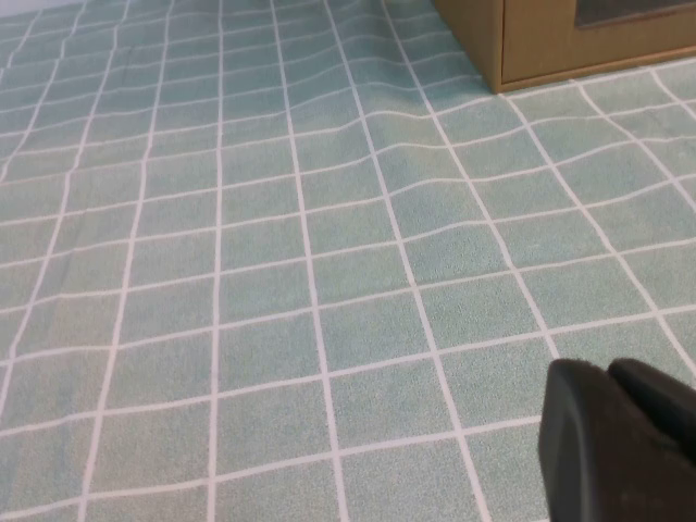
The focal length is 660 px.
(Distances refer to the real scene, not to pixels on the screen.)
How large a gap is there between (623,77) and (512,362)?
0.247m

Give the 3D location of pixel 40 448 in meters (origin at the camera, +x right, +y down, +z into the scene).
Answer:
(-0.120, 0.071, 0.265)

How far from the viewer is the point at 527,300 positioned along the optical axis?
29.4cm

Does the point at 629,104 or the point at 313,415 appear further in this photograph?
the point at 629,104

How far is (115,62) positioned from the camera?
1.765 ft

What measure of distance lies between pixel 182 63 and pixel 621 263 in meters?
0.369

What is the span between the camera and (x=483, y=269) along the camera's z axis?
1.022ft

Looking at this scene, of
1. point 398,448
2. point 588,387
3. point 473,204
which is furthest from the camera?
point 473,204

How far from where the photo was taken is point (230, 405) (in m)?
0.271

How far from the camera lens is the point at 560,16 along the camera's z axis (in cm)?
39.7

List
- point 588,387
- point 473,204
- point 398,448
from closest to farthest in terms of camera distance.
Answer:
point 588,387 → point 398,448 → point 473,204

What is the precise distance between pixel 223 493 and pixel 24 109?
1.235 feet

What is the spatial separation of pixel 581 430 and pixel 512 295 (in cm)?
21.4

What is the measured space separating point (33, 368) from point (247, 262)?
10.9 centimetres

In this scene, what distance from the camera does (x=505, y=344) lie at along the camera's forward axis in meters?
0.277

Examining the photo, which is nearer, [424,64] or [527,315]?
[527,315]

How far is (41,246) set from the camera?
14.36 inches

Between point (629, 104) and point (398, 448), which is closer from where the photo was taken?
point (398, 448)

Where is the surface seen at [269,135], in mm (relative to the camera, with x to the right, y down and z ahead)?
(-46, -87, 426)

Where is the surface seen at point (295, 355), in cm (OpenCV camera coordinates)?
(-2.0, 3.7, 28.6)

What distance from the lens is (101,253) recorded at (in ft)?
1.161

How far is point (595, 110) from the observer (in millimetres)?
400

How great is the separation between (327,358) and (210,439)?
59 millimetres
